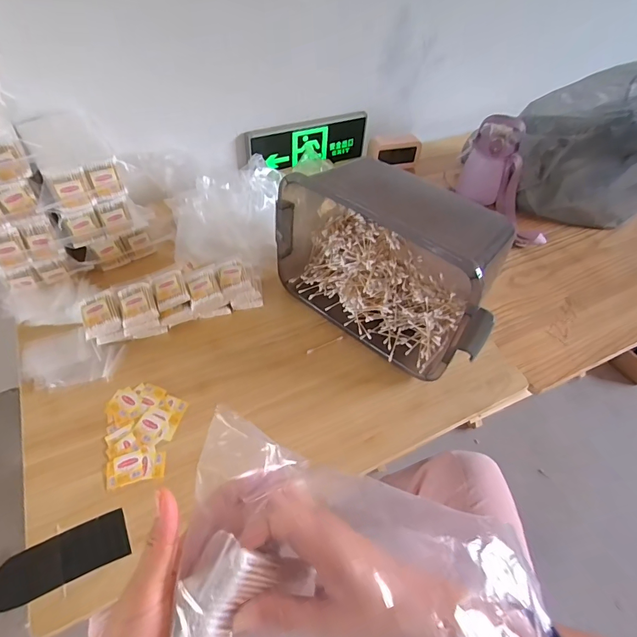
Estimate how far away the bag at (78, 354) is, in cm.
70.4
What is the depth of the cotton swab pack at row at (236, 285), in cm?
76.8
